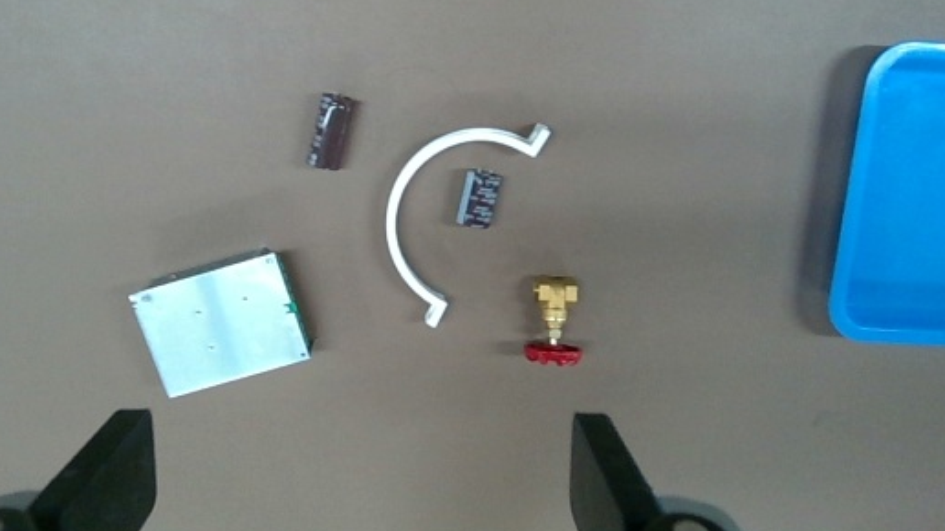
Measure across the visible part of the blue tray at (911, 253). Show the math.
True span ≈ 26.1 cm
Edges: (908, 44), (908, 341)
Span in pixels = 341 - 44 = 297 px
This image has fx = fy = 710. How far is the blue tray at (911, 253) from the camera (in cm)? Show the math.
Depth = focal length * true span / span in pixels = 710 * 26.1 / 297 = 62.4 cm
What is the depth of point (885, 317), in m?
0.644
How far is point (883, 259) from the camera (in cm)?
64.4
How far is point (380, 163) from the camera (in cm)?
62.2
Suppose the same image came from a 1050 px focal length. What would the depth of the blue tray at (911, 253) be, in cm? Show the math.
Depth = focal length * true span / span in pixels = 1050 * 26.1 / 297 = 92.3 cm
